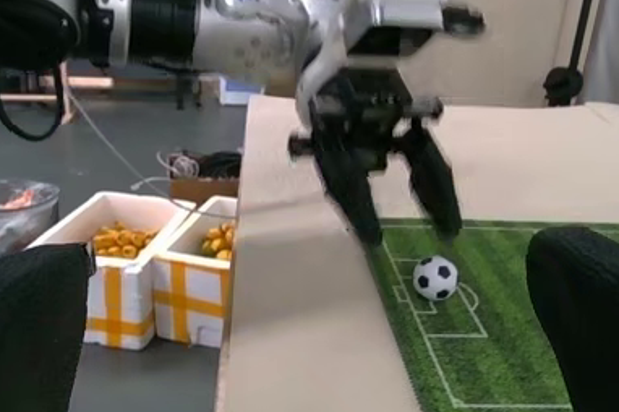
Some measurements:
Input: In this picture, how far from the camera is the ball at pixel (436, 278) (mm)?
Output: 308
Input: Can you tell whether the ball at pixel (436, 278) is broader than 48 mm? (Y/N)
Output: N
